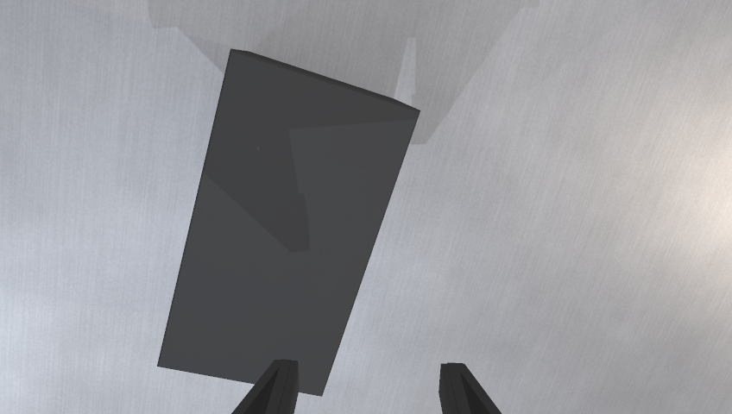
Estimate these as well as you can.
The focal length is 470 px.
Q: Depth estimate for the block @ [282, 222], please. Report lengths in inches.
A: 4.8in
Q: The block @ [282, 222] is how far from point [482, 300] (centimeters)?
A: 9.7cm
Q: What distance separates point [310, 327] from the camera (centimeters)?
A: 13.3cm
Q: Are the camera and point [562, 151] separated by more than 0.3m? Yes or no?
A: no
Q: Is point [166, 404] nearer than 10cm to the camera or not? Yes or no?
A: no
